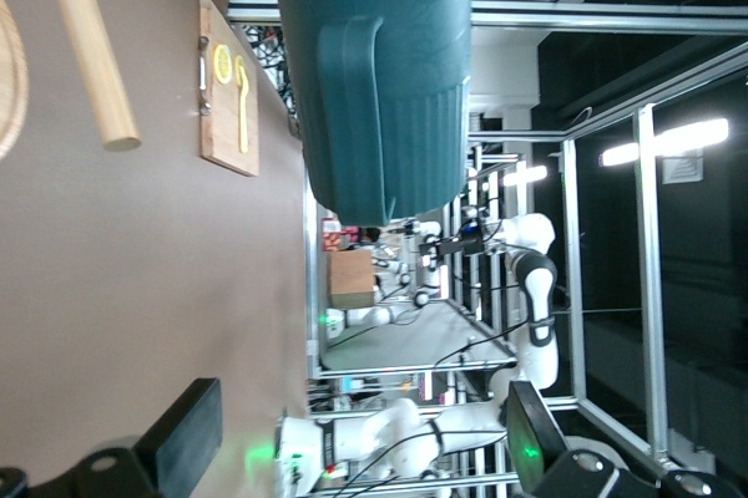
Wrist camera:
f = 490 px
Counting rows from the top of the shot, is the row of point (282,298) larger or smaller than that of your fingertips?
smaller
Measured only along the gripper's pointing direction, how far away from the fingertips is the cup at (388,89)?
29 mm
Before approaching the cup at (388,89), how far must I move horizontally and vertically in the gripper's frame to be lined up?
right: 7 mm, then up: 104 mm
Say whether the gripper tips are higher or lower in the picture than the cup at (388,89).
lower
